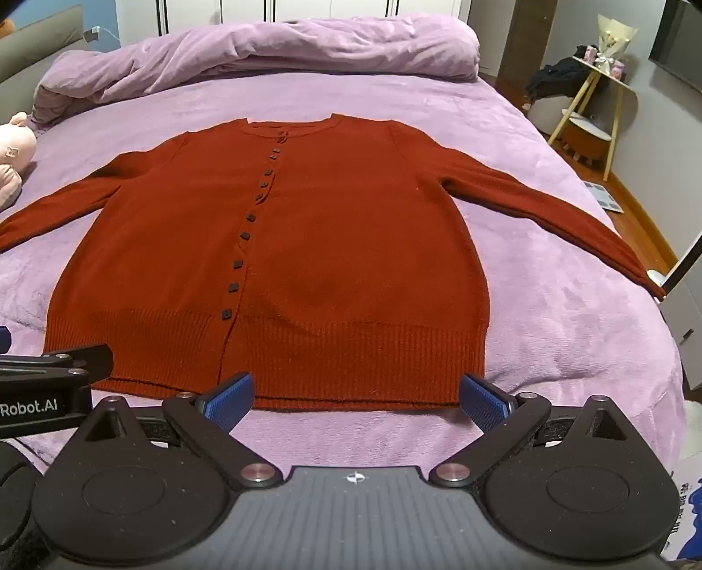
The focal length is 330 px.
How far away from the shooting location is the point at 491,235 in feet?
1.18

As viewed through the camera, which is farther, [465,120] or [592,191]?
[592,191]

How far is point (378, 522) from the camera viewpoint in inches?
1.56

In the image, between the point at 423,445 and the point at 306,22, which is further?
the point at 306,22

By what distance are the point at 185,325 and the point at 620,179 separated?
2.35 metres

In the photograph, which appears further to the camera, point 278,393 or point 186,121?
point 186,121

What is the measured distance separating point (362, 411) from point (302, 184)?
291mm

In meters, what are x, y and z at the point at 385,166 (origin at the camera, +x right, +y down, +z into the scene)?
(0.049, -0.168, 0.444)

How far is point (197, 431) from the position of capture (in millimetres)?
66

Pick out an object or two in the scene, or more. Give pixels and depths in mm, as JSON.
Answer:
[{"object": "yellow-legged side table", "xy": [590, 128], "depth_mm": 1493}]

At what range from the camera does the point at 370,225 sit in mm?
356

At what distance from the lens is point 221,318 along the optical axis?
27.1 cm

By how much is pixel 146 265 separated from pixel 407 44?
37.26 inches

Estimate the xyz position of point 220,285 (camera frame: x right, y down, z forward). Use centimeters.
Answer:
(-12.3, 0.0, 29.2)

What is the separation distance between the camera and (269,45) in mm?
759

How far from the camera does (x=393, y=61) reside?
80.9 cm

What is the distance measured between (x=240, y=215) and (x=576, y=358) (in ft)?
1.28

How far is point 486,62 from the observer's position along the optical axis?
3.08 metres
